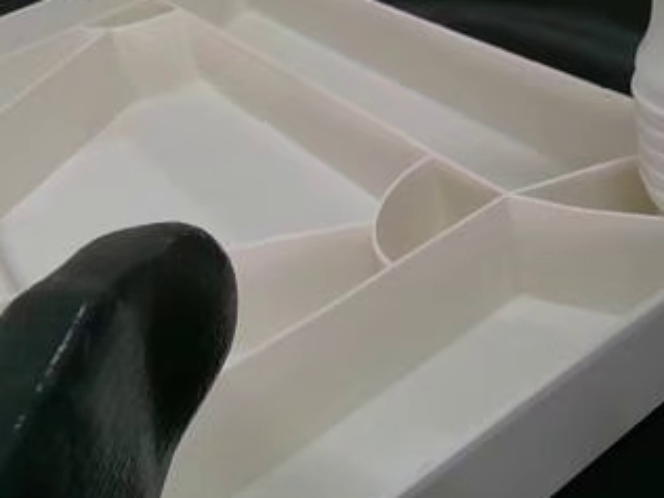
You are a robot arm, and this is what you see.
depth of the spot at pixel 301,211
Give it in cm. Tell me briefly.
Seen from the camera, the spot at pixel 301,211 lies at a depth of 30.1 cm.
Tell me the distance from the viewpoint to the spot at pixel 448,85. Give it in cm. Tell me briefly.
The spot at pixel 448,85 is at a depth of 31.5 cm.
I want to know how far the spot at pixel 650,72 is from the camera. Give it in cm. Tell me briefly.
The range from the camera to the spot at pixel 650,72 is 19.1 cm.
